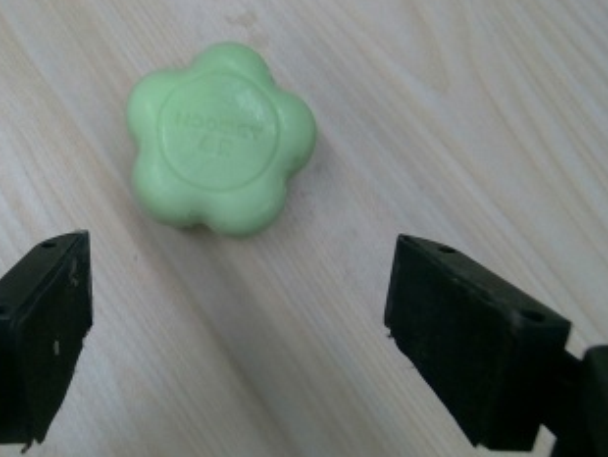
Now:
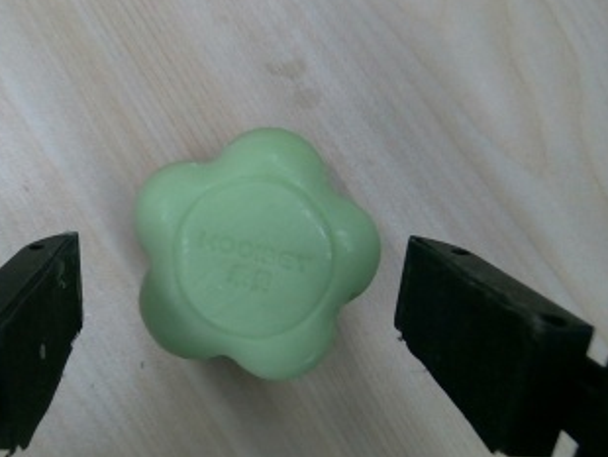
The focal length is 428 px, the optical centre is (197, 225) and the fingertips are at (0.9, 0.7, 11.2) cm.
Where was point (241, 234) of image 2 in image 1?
[207, 113]
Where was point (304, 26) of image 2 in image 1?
out of view
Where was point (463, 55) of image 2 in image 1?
[377, 5]
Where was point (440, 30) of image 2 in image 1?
out of view
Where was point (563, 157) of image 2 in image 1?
[460, 78]
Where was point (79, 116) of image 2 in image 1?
[79, 60]
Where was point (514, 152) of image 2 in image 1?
[423, 75]
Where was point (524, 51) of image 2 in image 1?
[422, 1]
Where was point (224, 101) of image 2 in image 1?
[193, 45]
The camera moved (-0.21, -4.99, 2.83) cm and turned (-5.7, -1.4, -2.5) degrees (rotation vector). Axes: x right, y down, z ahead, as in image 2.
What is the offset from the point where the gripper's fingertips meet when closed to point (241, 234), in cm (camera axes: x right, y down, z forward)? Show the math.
Same point in image 1: (207, 113)
Lens distortion: small
Without the rotation = (207, 113) rotated by (5.7, 1.4, 2.5) degrees = (224, 67)
Shift in y = 67 - 234 = -167 px
Pixels from centre = 67 - 225 = -158 px
Depth = (focal length * move down - pixels from centre * move ahead) / shift = (428 * (-4.99) - (-158) * 2.83) / (-167) = (-2135.72 - (-447.14)) / (-167) = -1688.58 / (-167) = 10.1 cm
Right of the camera = (x - centre x) * depth / focal length = (241 - 197) * 10.1 / 428 = 1.0 cm
Down from the camera = (y - centre y) * depth / focal length = (234 - 225) * 10.1 / 428 = 0.2 cm
From the fingertips = (right, down, depth) - fingertips = (1.0, 0.2, 10.1) - (0.9, 0.7, 11.2) = (0.1, -0.5, -1.1) cm
Between the fingers? yes
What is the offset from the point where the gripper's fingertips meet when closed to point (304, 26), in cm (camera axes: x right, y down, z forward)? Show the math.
Same point in image 1: out of view, so can't triangulate
Depth: about 13.4 cm
Right of the camera = (x - centre x) * depth / focal length = (304 - 197) * 13.4 / 428 = 3.4 cm
Down from the camera = (y - centre y) * depth / focal length = (26 - 225) * 13.4 / 428 = -6.2 cm
From the fingertips = (right, down, depth) - fingertips = (3.4, -6.2, 13.4) - (0.9, 0.7, 11.2) = (2.5, -6.9, 2.2) cm
Between the fingers? no
